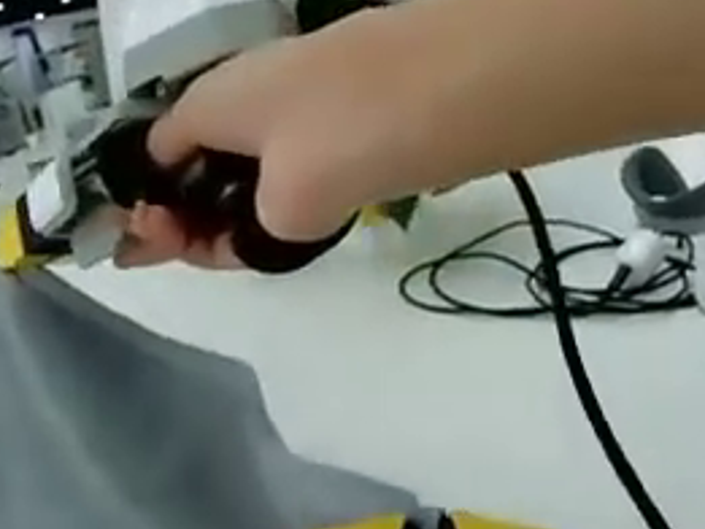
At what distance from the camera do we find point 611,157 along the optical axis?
3.288 ft

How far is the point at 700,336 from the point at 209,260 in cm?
41.6

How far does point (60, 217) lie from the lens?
0.192 metres

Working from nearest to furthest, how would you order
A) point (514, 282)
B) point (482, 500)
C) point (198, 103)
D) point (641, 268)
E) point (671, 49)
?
1. point (671, 49)
2. point (198, 103)
3. point (482, 500)
4. point (641, 268)
5. point (514, 282)

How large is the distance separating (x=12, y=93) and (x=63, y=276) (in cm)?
287.5

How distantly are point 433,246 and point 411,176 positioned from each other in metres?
0.556

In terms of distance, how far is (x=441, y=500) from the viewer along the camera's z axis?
1.050 feet

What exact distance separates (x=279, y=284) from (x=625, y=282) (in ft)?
1.236

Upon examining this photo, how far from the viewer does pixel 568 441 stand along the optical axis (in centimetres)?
34.6

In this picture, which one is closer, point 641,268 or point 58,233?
point 58,233

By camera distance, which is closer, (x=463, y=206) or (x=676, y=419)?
(x=676, y=419)

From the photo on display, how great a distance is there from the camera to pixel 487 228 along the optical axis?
28.75 inches

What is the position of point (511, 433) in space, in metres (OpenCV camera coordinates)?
(0.104, 0.115, 0.364)

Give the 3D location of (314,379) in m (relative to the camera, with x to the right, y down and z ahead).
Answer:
(-0.032, 0.093, 0.463)

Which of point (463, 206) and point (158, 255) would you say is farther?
point (463, 206)

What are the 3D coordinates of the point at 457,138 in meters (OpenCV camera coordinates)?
(0.024, -0.030, 0.132)

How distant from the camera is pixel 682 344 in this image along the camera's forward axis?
1.374 ft

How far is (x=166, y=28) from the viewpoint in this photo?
0.180 meters

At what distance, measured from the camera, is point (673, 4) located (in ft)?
0.316

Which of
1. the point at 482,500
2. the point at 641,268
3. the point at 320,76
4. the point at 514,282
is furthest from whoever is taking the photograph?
the point at 514,282

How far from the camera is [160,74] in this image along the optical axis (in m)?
0.185

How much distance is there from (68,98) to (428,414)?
325.8 centimetres
